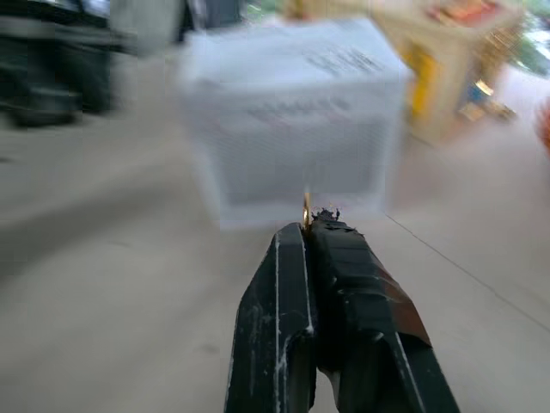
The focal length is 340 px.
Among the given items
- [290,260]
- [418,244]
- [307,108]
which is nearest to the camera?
[290,260]

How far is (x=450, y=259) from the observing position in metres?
0.292

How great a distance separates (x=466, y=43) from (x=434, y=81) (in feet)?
0.155

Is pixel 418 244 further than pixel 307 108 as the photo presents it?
Yes

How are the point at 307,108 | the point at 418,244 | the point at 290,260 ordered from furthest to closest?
the point at 418,244 > the point at 307,108 > the point at 290,260

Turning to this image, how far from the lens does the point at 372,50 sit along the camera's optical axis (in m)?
0.260

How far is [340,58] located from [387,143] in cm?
7.5

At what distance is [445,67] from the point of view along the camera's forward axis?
0.334 metres

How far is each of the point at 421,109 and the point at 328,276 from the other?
37.6cm

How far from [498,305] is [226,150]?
9.70 inches

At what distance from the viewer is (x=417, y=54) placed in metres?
0.351

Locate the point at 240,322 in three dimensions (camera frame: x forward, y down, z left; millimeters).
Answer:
(62, 21, 5)

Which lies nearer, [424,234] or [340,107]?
[340,107]

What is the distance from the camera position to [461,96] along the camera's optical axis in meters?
0.359

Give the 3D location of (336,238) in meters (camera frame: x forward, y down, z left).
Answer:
(0.076, 0.007, -0.015)

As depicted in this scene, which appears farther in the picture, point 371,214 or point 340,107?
point 371,214

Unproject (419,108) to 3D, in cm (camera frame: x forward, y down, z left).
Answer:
(38.2, -11.1, -17.0)

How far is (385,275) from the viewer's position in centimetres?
6.6

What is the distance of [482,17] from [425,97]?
0.086 meters

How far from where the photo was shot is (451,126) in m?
0.387

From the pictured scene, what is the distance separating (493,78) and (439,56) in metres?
0.099

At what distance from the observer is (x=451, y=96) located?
1.146 feet

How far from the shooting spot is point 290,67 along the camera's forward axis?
0.818ft
